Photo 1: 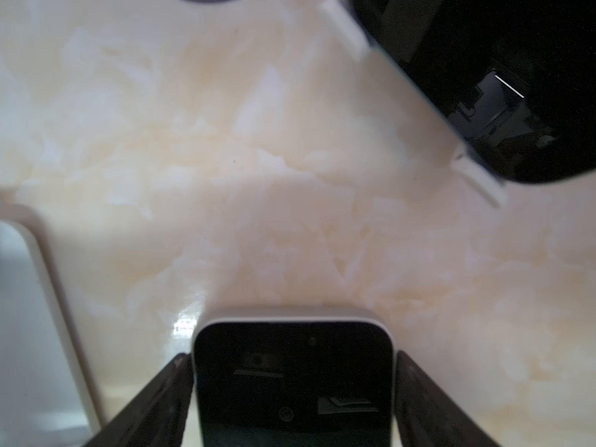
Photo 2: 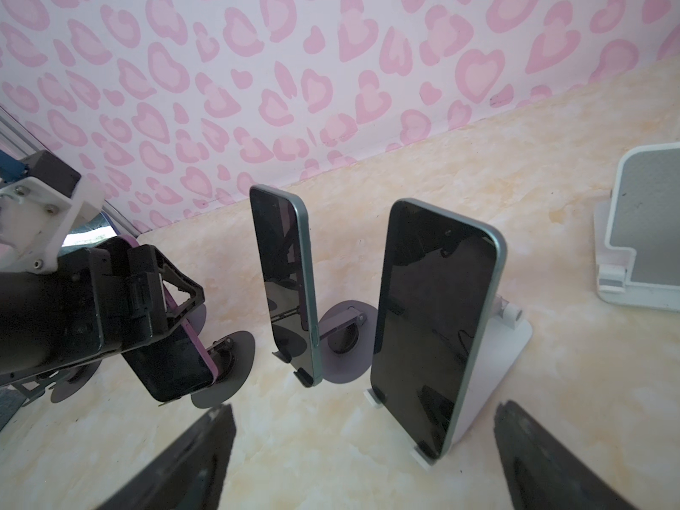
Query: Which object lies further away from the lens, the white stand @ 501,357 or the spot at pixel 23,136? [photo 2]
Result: the spot at pixel 23,136
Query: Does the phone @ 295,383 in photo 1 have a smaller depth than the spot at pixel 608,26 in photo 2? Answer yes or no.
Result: yes
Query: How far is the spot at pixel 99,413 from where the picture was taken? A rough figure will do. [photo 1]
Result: ~0.10 m
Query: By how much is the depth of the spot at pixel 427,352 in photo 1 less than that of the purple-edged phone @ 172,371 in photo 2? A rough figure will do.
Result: 0.18 m
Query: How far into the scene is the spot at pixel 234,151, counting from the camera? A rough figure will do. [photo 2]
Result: ~0.61 m
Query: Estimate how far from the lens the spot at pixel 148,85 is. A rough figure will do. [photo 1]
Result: ~0.08 m
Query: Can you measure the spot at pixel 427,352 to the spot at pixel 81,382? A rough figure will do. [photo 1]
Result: ~0.14 m
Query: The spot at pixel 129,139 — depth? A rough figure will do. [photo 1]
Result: ~0.09 m
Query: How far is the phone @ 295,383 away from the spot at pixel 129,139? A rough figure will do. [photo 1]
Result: ~0.10 m
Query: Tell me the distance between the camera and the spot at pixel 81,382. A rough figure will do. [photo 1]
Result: ~0.09 m
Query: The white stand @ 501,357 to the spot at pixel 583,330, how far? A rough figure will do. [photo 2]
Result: ~0.06 m
